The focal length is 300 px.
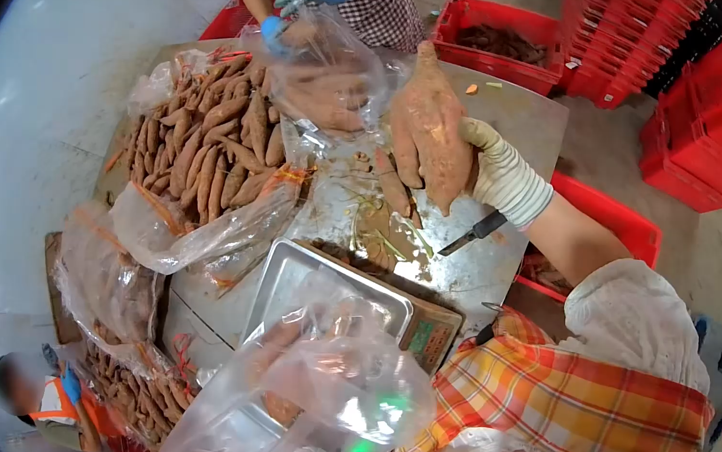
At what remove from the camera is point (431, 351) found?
0.426 m

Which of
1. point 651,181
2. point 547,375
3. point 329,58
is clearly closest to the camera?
point 547,375

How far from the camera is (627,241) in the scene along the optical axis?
732mm

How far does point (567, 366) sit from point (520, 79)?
1353mm

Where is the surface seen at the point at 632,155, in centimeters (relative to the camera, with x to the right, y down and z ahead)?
(122.8, -35.3, 89.5)

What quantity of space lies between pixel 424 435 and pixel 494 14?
5.511ft

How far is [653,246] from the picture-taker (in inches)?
27.01

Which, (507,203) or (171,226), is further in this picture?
(171,226)

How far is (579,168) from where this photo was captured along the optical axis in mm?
1028

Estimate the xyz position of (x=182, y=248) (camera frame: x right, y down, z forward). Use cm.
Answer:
(-35.5, 4.0, 50.6)

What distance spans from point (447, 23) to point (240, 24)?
3.884 feet

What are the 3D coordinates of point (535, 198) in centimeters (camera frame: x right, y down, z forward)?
(18.5, -3.1, 27.5)

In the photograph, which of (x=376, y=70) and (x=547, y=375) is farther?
(x=376, y=70)

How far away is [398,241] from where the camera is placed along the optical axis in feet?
1.733

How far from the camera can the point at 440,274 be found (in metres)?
0.494

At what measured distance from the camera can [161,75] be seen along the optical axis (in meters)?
0.718

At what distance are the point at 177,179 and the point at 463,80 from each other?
28.58 inches

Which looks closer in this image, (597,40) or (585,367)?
(585,367)

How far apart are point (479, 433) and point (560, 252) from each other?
0.693 ft

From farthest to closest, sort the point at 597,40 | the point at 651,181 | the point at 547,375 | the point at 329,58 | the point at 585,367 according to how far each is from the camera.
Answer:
the point at 651,181
the point at 597,40
the point at 329,58
the point at 547,375
the point at 585,367

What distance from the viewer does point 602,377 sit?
11.9 centimetres

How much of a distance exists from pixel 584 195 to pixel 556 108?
46.1cm

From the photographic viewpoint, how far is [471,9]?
114.8cm
